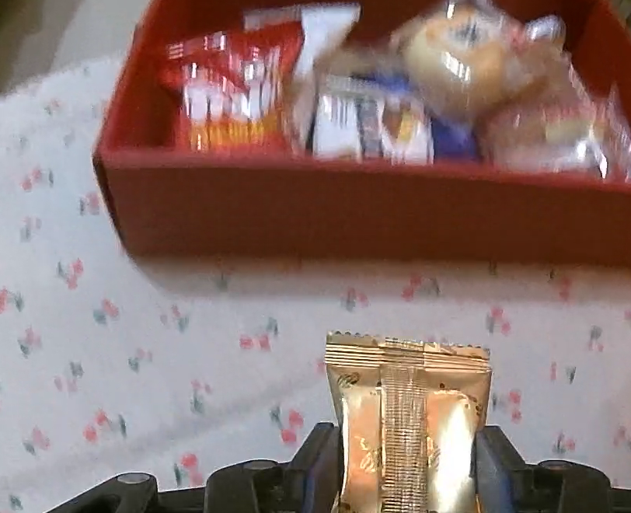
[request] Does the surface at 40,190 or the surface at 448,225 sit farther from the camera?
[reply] surface at 40,190
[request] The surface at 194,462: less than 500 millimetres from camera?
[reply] Yep
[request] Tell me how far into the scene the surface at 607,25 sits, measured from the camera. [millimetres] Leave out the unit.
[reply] 327
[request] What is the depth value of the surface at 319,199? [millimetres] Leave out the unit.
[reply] 239
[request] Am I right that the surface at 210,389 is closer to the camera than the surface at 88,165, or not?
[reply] Yep
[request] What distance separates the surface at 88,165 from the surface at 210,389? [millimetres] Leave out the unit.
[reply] 150
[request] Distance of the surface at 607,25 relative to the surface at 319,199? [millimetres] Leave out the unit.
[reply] 244
